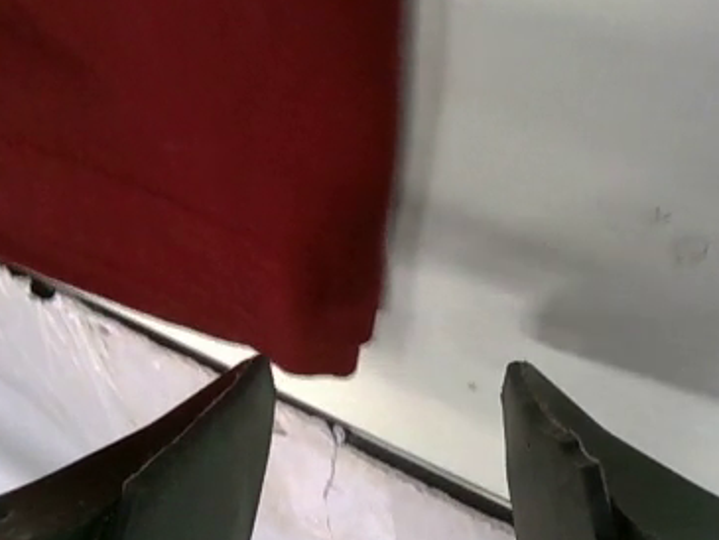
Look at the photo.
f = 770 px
(1) I'd like the distance from the camera to the spot at pixel (422, 491).
A: 45.6 cm
B: 21.7 cm
Solution: B: 21.7 cm
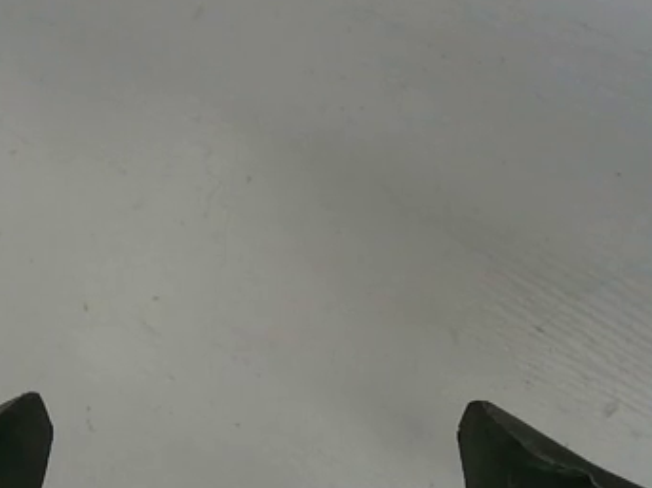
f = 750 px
(2) I'd like the distance from the camera to the spot at pixel (417, 27).
A: 73.2 cm
B: 33.8 cm
Solution: B: 33.8 cm
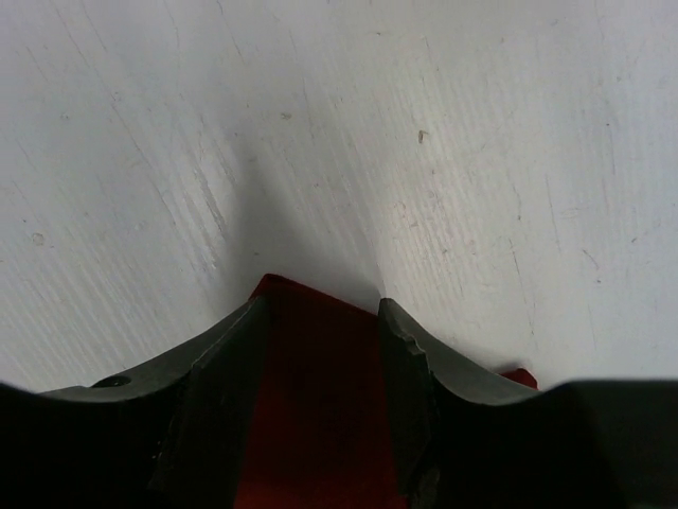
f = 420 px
(3) I'd like the distance from the camera to the spot at pixel (245, 334).
A: 24.5 cm
B: 11.5 cm
C: 5.4 cm
Solution: B: 11.5 cm
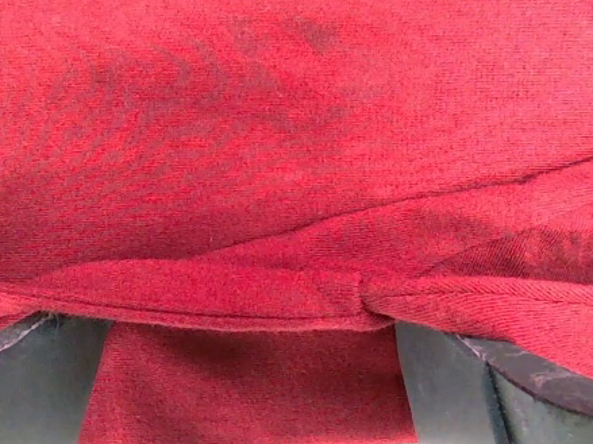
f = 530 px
(4) I'd like the distance from the camera to the spot at pixel (260, 16).
A: 34.5 cm
B: 12.3 cm
C: 24.5 cm
D: 17.3 cm
Solution: B: 12.3 cm
